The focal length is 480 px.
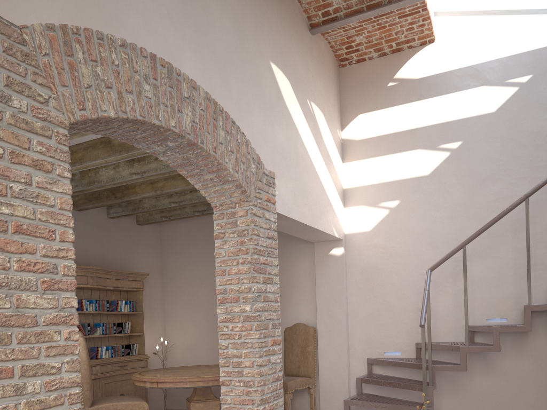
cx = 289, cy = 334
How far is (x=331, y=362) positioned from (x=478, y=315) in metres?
1.82

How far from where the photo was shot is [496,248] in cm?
530

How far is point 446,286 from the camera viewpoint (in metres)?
5.54

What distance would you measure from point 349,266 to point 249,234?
232 centimetres

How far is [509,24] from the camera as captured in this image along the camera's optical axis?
203 inches

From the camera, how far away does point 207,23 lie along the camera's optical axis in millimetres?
3454

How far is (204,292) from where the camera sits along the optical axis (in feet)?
23.0

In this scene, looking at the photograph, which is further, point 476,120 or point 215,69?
point 476,120

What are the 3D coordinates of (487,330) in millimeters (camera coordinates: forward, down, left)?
(4700, -40, -1922)

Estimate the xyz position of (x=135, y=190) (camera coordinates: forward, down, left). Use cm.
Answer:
(543, -161, 173)

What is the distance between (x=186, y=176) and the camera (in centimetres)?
378

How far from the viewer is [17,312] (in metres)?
2.09

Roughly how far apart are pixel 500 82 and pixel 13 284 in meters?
5.31

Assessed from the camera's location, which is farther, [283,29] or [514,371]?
[514,371]

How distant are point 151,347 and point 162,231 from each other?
1.76 m

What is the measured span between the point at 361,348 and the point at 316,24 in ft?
11.9

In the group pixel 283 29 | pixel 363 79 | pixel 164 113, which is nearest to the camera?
pixel 164 113

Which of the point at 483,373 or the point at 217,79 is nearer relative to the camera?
the point at 217,79

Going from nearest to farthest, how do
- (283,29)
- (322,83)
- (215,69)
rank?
1. (215,69)
2. (283,29)
3. (322,83)

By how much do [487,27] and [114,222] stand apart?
500cm

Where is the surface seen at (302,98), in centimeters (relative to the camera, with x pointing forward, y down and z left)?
(494, -241, -12)

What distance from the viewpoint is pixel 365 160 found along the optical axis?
5.90 meters

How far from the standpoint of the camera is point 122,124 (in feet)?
9.37
